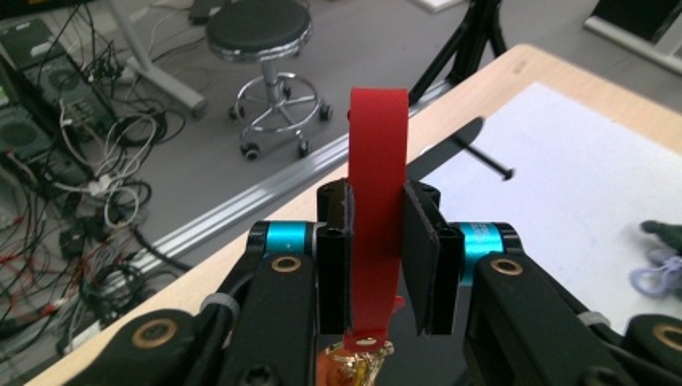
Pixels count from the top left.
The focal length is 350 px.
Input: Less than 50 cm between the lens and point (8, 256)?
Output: no
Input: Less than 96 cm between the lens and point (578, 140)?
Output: yes
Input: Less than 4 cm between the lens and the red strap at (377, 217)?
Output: no
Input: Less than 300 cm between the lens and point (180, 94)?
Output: yes
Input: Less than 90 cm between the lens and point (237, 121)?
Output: no
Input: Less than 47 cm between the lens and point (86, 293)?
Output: no
